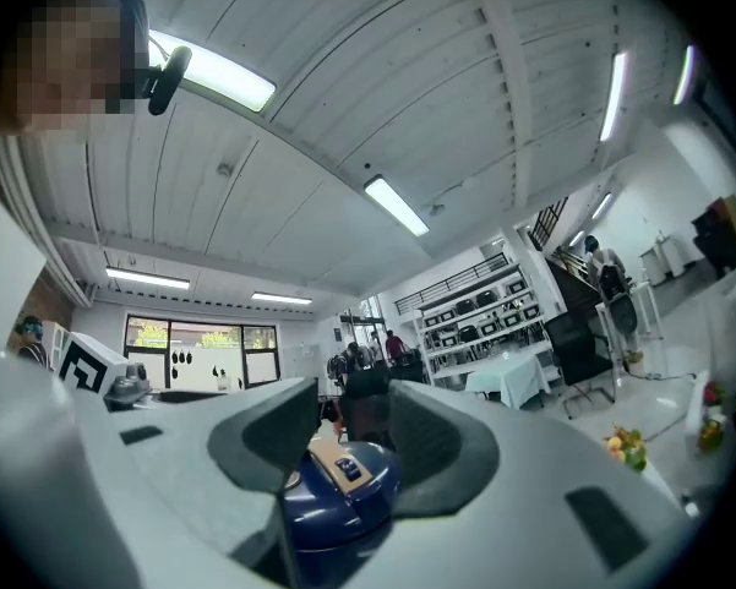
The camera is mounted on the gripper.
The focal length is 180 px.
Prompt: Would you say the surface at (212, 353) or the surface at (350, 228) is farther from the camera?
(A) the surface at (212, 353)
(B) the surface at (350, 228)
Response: (A)

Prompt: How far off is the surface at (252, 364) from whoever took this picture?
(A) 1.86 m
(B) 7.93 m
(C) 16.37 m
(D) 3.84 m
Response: (D)

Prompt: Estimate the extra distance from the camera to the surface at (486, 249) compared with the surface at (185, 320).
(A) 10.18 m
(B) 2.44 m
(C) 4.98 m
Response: (C)

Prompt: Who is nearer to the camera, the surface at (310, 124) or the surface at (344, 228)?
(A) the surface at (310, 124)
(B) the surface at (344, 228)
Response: (A)

